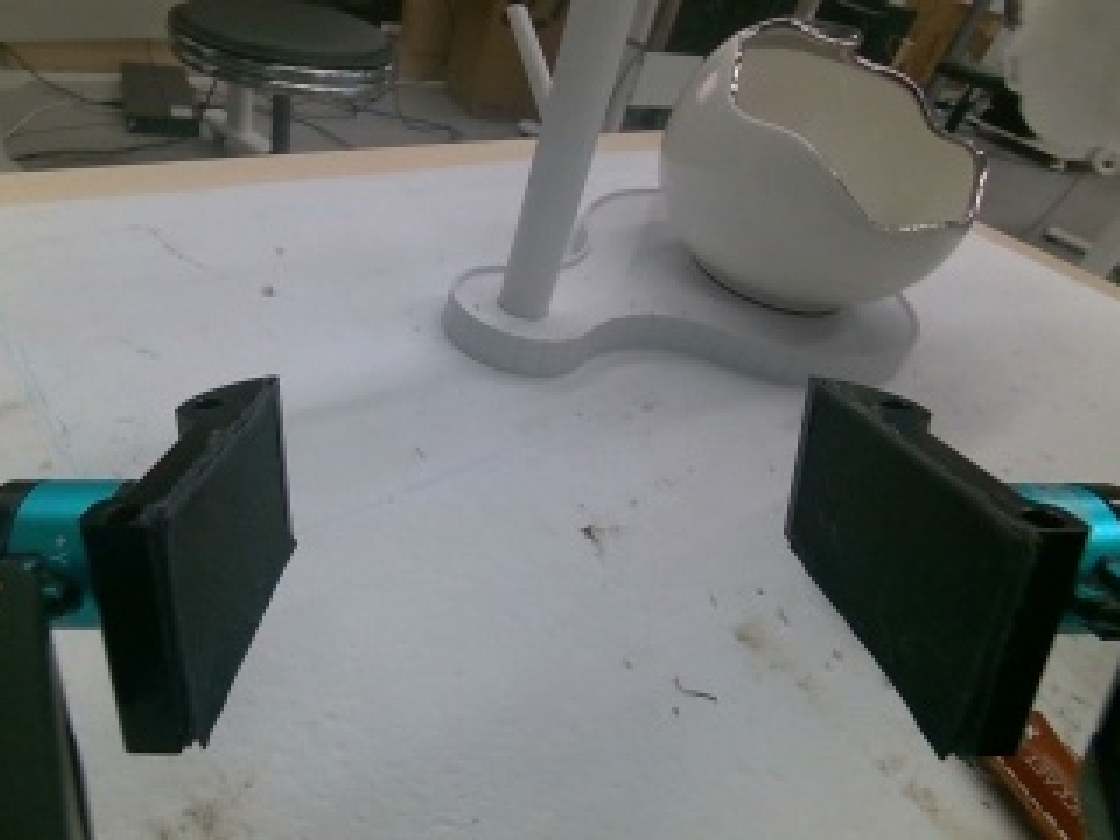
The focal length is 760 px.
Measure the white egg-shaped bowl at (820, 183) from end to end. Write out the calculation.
True size ≈ 12.3 cm
Opposite edges: (704, 70), (914, 281)
Apparent size = √((914 − 704)² + (281 − 70)²) = 298 px
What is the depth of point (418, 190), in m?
0.40
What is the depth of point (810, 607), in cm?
22.0
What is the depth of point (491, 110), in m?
2.65
